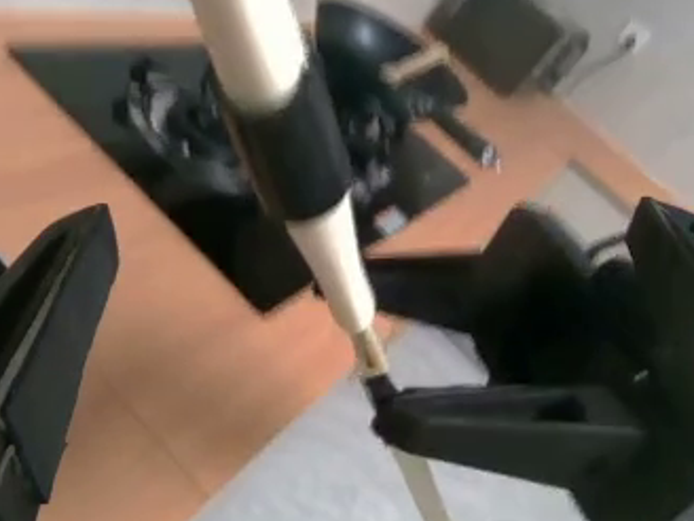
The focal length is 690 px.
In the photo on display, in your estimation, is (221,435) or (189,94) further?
(189,94)

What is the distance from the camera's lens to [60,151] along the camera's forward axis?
0.678m

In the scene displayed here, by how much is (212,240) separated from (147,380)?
223 mm

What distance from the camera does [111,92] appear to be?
81.1cm

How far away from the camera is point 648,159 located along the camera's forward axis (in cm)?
151.6

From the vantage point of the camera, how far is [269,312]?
28.04 inches

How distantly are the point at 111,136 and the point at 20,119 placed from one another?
99 millimetres

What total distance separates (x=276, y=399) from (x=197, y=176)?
0.303 metres

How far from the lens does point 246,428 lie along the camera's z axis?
582 mm

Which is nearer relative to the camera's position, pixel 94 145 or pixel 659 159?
pixel 94 145

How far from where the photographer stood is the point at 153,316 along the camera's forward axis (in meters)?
0.599

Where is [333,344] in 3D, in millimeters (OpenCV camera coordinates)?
(-14, 90, 741)

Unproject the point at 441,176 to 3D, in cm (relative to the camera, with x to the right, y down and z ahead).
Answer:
(14.4, -12.7, 103.8)

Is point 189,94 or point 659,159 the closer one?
point 189,94

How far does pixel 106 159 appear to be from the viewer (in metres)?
0.716

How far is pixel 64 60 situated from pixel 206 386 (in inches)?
18.20

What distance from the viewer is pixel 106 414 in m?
0.499
